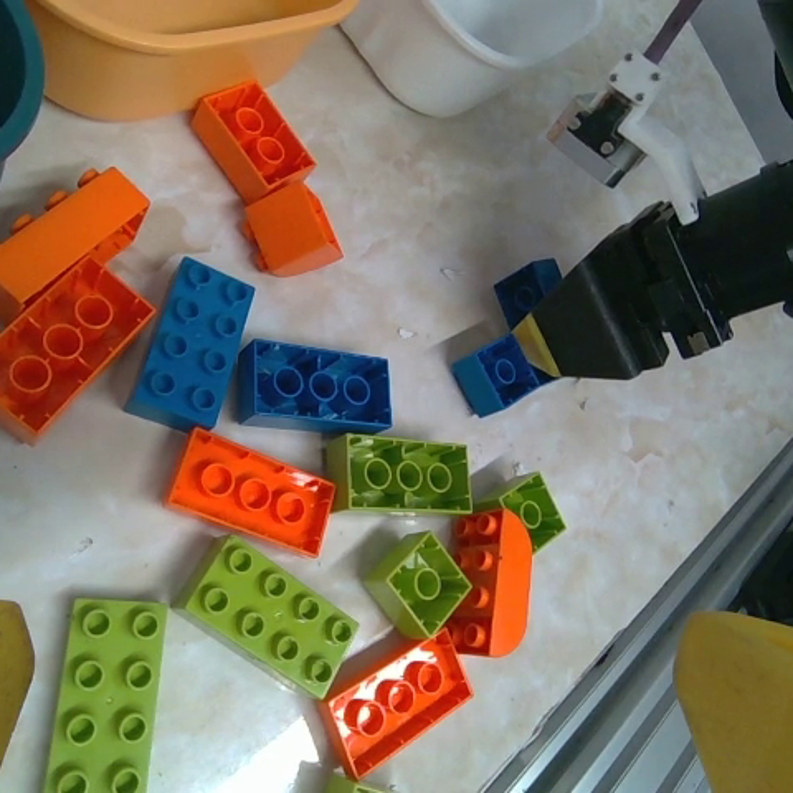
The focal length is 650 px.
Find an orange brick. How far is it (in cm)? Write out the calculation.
Location: (56, 342)
Edge pixels: (20, 313), (90, 381)
Apparent span = sqrt((90 - 20)**2 + (381 - 313)**2) = 98 px
Actual span ~ 3.2 cm
Distance = focal length * actual span / apparent span = 650 * 3.2 / 98 = 21.2 cm
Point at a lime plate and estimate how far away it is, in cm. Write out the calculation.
Location: (263, 613)
Edge pixels: (200, 569), (341, 664)
Apparent span = sqrt((341 - 200)**2 + (664 - 569)**2) = 170 px
Actual span ~ 6.5 cm
Distance = focal length * actual span / apparent span = 650 * 6.5 / 170 = 24.9 cm
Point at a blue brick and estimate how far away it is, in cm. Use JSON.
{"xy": [197, 339], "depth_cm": 25.2}
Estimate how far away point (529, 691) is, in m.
0.308
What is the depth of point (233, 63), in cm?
26.7
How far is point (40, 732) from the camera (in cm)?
20.9
